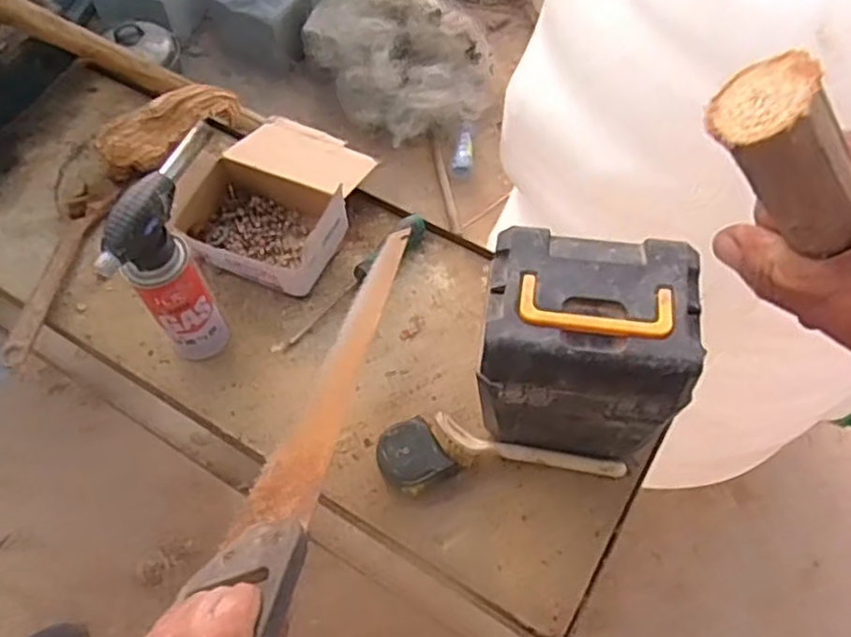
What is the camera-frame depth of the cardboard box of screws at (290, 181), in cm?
86.1
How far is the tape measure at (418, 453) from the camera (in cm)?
71.6
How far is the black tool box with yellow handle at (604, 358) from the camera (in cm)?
65.8
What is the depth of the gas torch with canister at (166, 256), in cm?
73.3
